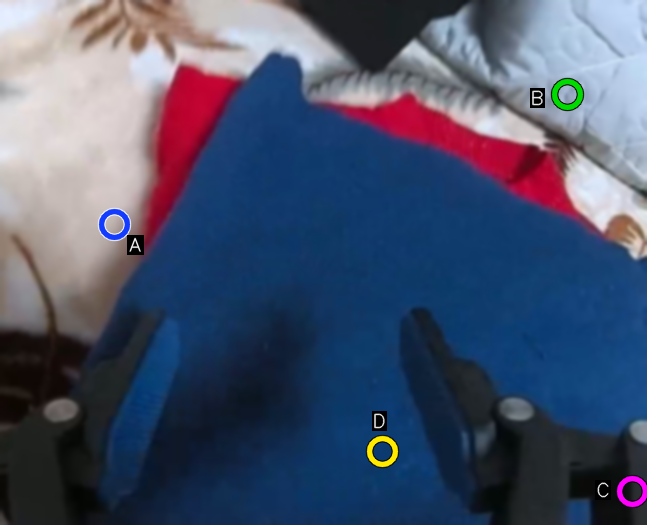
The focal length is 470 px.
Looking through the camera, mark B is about 36.5 cm away.
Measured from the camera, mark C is 5.9 cm away.
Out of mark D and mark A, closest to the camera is mark D.
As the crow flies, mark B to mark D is 36.4 cm.
